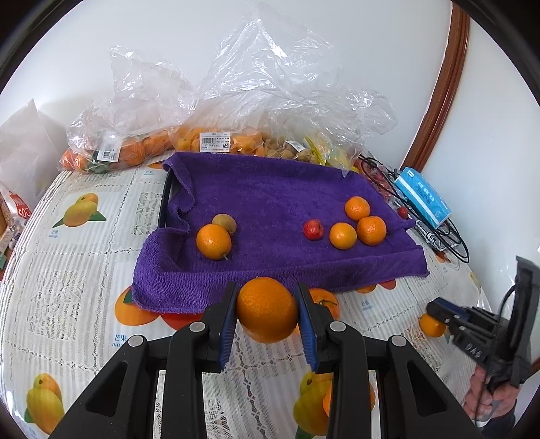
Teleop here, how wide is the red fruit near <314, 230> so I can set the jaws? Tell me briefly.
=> My estimate is 2.6 centimetres.
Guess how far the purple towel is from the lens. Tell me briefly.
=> Maybe 29.5 centimetres.
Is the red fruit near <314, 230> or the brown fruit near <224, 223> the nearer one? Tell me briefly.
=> It looks like the brown fruit is nearer.
